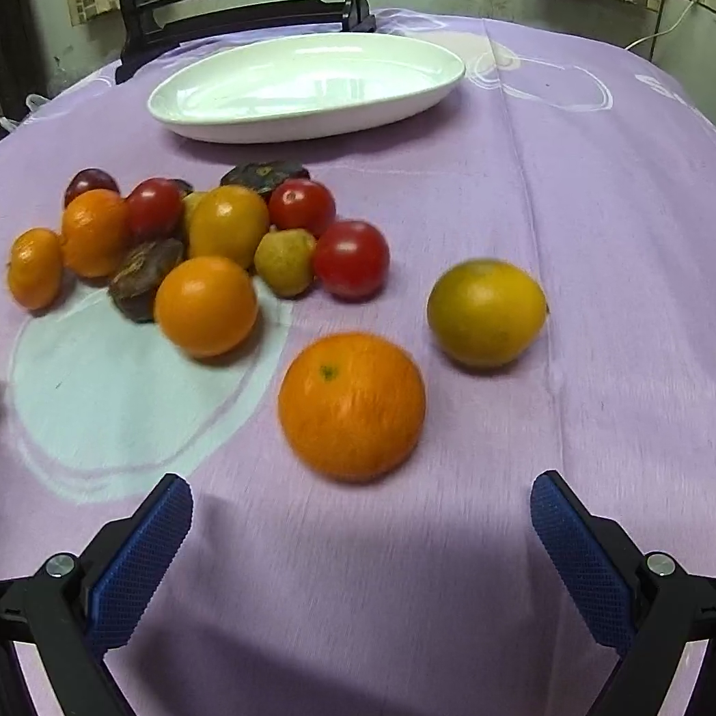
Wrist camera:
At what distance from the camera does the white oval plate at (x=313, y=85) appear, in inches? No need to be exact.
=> 12 in.
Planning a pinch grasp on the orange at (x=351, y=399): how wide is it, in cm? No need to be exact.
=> 4 cm.
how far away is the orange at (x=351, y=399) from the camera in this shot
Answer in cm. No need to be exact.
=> 11 cm.
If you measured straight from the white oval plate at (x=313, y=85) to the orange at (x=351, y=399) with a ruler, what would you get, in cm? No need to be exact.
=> 32 cm.
